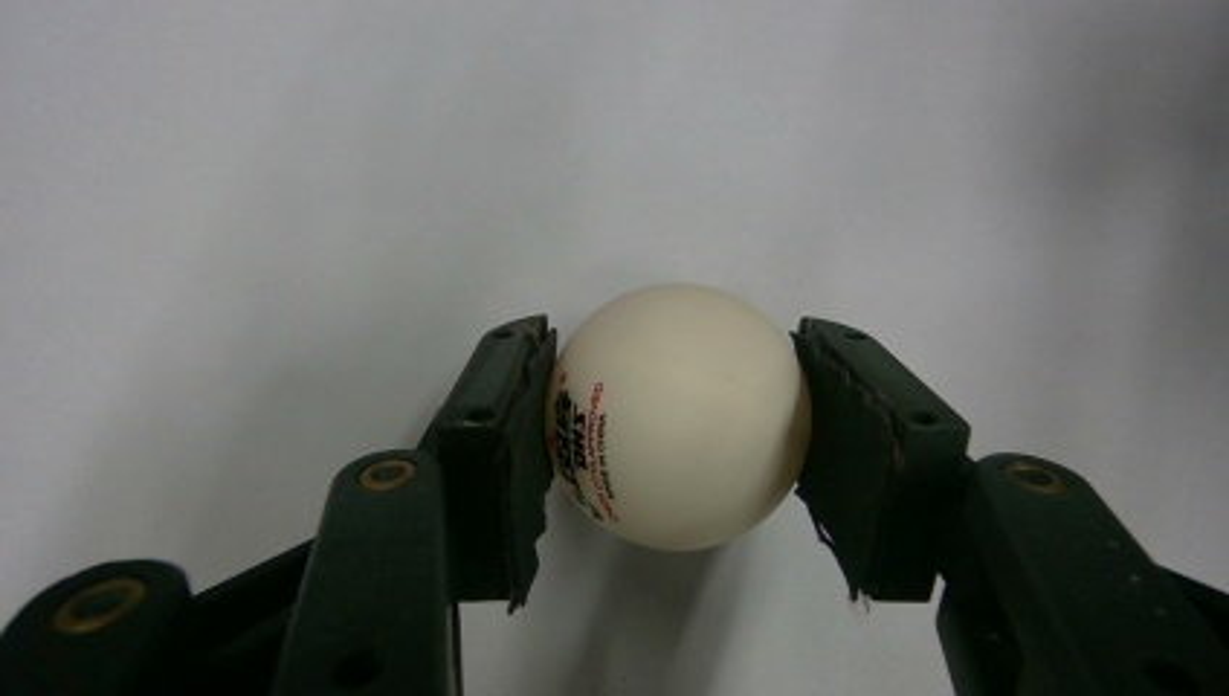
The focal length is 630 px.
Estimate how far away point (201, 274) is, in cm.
12.3
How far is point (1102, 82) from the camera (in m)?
0.154
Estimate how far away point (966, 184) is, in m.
0.143
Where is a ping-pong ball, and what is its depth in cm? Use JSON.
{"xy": [676, 395], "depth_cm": 7.0}
